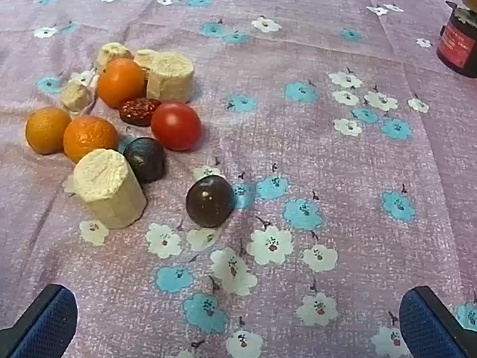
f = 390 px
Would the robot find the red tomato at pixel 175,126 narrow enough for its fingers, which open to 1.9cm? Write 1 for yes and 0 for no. 0
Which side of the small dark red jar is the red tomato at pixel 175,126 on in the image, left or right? left
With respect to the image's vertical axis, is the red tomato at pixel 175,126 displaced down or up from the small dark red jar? down
